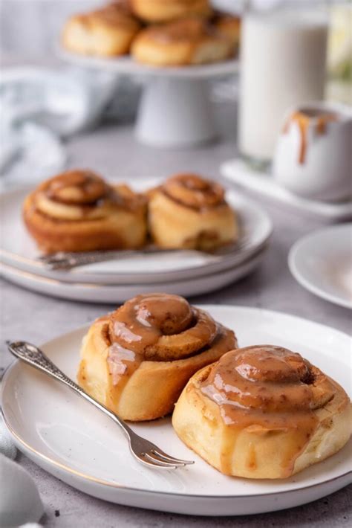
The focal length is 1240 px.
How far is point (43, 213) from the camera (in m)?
0.915
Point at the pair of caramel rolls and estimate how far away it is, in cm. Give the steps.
Position in the image: (127, 215)
Edge pixels: (23, 213), (235, 218)
Apparent span = √((235 - 23)² + (218 - 213)²) = 212 px
True span ≈ 15.7 cm
Depth = focal length · true span / apparent span = 1240 · 15.7 / 212 = 91.8 cm
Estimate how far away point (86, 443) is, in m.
0.696
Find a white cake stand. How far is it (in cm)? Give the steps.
Position in the image: (168, 97)
Edge pixels: (58, 51), (214, 121)
Apparent span = √((214 - 58)² + (121 - 51)²) = 171 px
True span ≈ 17.1 cm
Depth = focal length · true span / apparent span = 1240 · 17.1 / 171 = 124.0 cm
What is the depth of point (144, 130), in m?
1.266
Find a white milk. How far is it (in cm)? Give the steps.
Position in the image: (278, 73)
Edge pixels: (250, 156), (299, 10)
Apparent span = √((299 - 250)² + (156 - 10)²) = 154 px
True span ≈ 14.0 cm
Depth = focal length · true span / apparent span = 1240 · 14.0 / 154 = 112.7 cm
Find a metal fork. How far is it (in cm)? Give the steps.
Position in the image: (116, 255)
Edge pixels: (39, 261), (250, 246)
Apparent span = √((250 - 39)² + (261 - 246)²) = 212 px
True span ≈ 15.2 cm
Depth = focal length · true span / apparent span = 1240 · 15.2 / 212 = 88.9 cm
